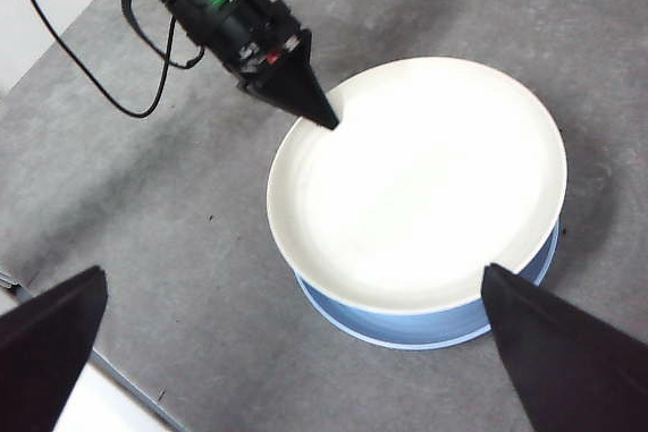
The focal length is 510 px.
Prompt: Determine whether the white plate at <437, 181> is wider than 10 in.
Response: nope

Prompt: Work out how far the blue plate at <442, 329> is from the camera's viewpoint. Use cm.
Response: 34.5 cm

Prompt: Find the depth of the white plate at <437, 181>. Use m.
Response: 0.376 m

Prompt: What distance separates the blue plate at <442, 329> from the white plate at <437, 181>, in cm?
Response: 10.3 cm

